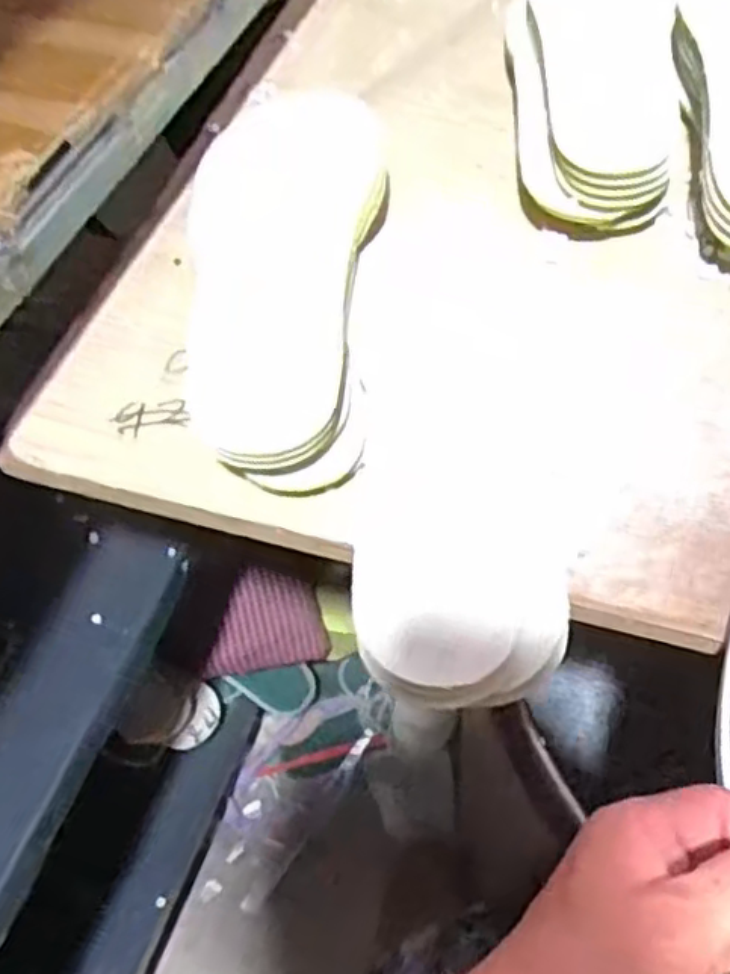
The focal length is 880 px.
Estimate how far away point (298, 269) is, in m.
0.427
